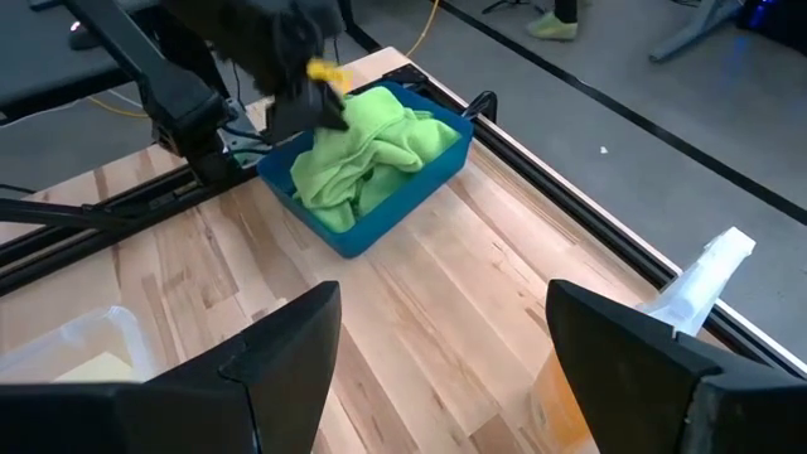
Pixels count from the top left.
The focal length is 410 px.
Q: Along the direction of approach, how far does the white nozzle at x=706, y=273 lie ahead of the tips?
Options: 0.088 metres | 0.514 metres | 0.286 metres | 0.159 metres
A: 0.088 metres
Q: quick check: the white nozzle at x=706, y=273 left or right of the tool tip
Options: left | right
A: right
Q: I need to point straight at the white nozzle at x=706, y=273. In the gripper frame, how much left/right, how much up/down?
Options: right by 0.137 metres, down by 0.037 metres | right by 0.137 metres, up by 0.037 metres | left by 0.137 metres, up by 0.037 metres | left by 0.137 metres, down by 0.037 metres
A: right by 0.137 metres, down by 0.037 metres
